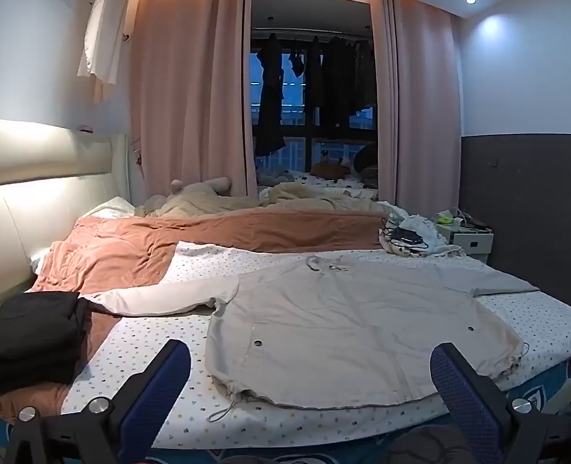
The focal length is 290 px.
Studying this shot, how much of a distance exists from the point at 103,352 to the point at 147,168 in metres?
1.662

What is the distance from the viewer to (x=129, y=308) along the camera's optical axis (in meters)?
0.659

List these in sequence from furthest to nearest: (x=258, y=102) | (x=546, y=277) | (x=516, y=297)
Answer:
1. (x=258, y=102)
2. (x=546, y=277)
3. (x=516, y=297)

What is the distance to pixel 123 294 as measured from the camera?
74.0 cm

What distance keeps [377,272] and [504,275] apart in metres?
0.484

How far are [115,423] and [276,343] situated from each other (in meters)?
0.488

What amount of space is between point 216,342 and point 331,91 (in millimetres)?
2351

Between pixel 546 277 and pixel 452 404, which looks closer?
pixel 452 404

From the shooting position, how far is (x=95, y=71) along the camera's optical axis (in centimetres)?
117.3

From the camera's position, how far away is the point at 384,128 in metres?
1.884

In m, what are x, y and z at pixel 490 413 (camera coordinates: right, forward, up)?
(0.060, 0.059, -0.053)

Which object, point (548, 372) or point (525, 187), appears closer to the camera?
point (548, 372)

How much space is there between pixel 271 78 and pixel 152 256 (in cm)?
180.0

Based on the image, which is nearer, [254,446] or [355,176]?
[254,446]

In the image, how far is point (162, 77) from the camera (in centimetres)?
173.3

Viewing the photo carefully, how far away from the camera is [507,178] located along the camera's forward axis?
154.9cm

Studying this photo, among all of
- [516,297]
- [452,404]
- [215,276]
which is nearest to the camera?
[452,404]

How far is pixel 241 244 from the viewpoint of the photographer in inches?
45.68

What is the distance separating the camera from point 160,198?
1.815m

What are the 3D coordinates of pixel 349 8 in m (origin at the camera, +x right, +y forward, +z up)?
(0.488, 1.937, 1.917)

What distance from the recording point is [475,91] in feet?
5.897

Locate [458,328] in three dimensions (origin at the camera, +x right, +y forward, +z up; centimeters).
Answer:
(38.0, 54.3, -20.6)

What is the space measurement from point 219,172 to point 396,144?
122.9cm
